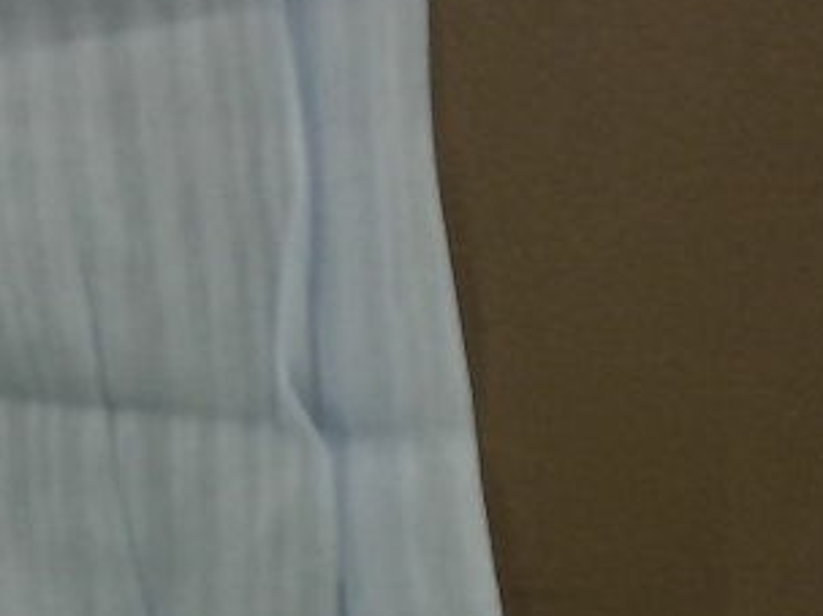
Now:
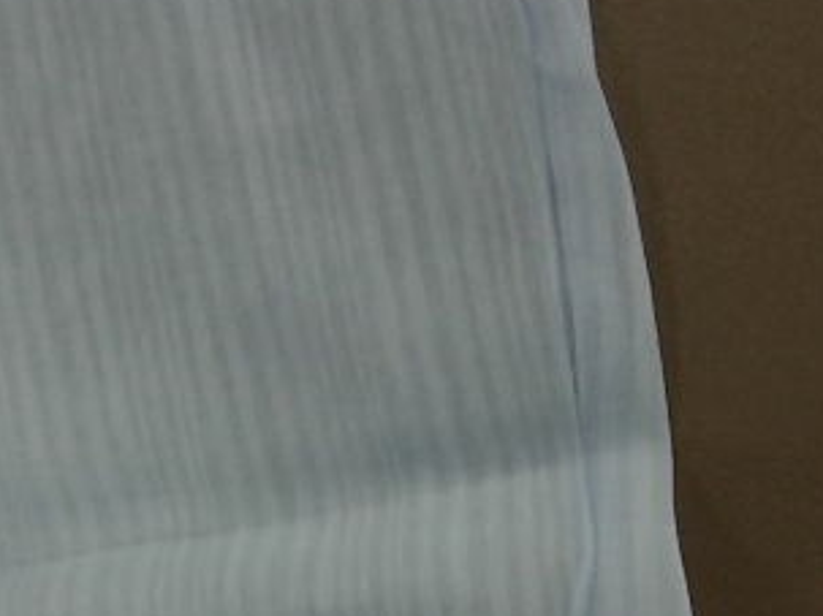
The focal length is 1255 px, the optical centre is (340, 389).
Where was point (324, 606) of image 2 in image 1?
out of view
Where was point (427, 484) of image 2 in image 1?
[41, 41]
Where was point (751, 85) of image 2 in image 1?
out of view
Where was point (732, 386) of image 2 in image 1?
out of view
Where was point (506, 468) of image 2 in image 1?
[167, 15]
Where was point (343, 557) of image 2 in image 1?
out of view
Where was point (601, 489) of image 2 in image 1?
[316, 54]
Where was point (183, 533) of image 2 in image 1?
out of view
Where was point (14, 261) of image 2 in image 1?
out of view
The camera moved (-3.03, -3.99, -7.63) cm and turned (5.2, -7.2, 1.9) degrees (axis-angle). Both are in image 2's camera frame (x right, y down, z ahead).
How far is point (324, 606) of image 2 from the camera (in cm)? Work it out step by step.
Match in image 1: out of view, so can't triangulate
Estimated depth ≈ 21.8 cm
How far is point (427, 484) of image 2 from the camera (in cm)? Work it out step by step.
Match in image 1: (41, 41)
Lens distortion: small
Without the rotation = (41, 41) rotated by (-5.2, 7.2, -1.9) degrees = (199, 174)
Disparity in y = 174 - 484 = -310 px
Pixels from centre = 174 - 389 = -215 px
Depth = (focal length · move down - pixels from centre · move ahead) / disparity = (1255 · (-3.99) - (-215) · (-7.63)) / (-310) = (-5007.45 - 1640.45) / (-310) = -6647.9 / (-310) = 21.4 cm
